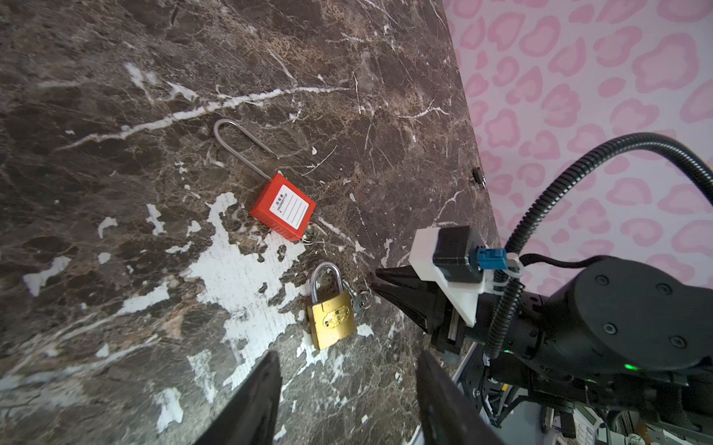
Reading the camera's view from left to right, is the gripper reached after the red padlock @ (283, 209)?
Yes.
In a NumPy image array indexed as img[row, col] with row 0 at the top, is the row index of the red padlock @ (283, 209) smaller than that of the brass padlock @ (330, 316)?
Yes.
